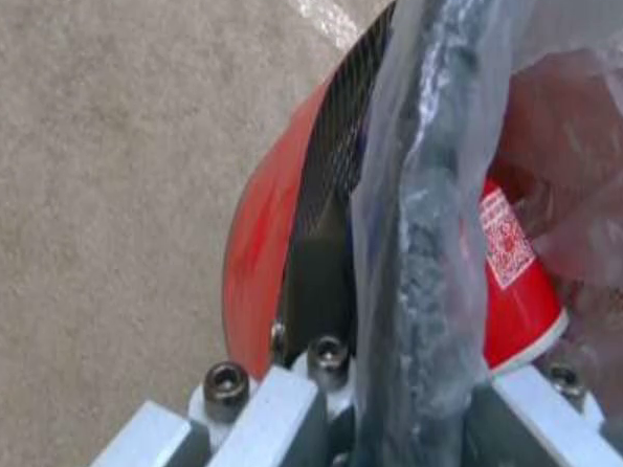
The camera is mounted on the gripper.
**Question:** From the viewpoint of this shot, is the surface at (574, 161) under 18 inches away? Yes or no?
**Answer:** yes

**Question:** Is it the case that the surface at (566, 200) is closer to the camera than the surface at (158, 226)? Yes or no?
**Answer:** yes

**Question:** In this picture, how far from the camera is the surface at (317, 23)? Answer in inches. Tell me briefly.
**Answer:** The depth is 22.7 inches.

